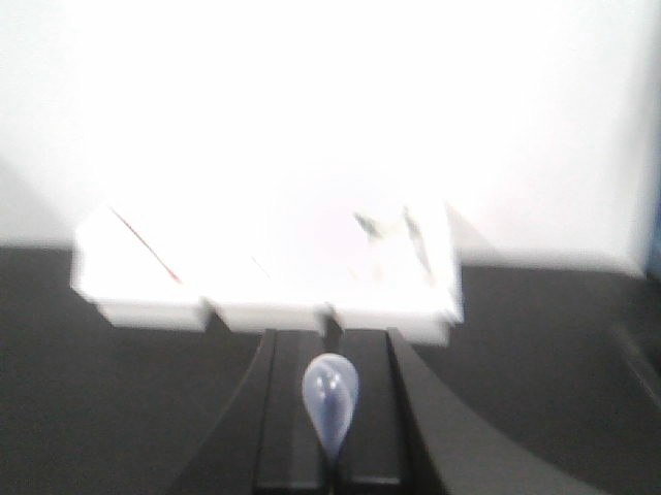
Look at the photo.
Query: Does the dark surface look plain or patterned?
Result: Plain, with no clear pattern
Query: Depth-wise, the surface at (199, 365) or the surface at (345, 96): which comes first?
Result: surface at (199, 365)
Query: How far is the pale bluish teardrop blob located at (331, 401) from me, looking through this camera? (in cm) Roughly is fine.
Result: 9
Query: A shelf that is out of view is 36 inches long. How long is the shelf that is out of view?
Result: The shelf is 36 inches long.
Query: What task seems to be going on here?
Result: The gripper seems to be holding or handling a small rounded object above a dark surface, but the exact task isn't clear.
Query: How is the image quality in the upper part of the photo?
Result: Overexposed and blurry
